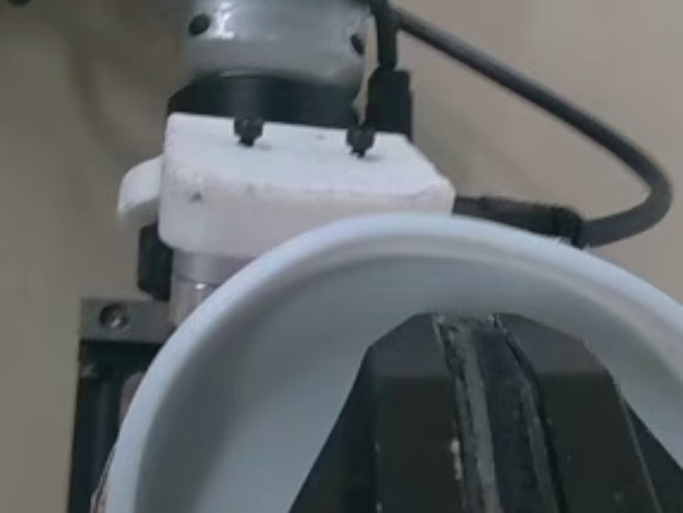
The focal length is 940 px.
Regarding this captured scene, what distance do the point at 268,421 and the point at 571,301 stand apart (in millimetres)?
32

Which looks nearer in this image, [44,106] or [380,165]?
[380,165]

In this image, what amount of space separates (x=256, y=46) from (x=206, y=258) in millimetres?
78

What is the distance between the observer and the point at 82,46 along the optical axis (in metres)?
0.288

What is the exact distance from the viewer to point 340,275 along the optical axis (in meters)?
0.089

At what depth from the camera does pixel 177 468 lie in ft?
0.282

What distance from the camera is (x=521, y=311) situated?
3.62 inches

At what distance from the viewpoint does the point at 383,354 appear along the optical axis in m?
0.079

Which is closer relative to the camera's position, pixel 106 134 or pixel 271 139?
pixel 271 139

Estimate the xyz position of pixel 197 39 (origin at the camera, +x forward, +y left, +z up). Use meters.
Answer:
(0.224, 0.034, 0.051)

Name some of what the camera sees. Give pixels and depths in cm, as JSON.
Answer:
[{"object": "white lid", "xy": [247, 466], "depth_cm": 9.1}]

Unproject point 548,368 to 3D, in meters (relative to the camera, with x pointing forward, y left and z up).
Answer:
(0.075, -0.017, -0.009)

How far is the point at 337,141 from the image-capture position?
0.185 metres

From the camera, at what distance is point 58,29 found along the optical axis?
0.289m

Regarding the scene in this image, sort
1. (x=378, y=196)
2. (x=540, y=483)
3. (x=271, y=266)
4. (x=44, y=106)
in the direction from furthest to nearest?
(x=44, y=106), (x=378, y=196), (x=271, y=266), (x=540, y=483)

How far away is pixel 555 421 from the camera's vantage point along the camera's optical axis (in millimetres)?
69

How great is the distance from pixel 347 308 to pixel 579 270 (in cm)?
2.3
